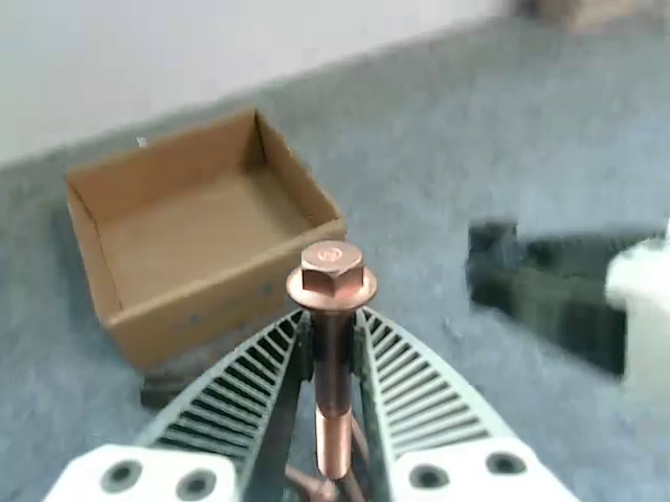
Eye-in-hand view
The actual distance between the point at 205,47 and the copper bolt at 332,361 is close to 0.406 meters.
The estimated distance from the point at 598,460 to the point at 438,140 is 0.286 meters.
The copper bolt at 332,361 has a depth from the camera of 0.125 meters.
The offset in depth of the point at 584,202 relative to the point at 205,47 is -0.063 meters.
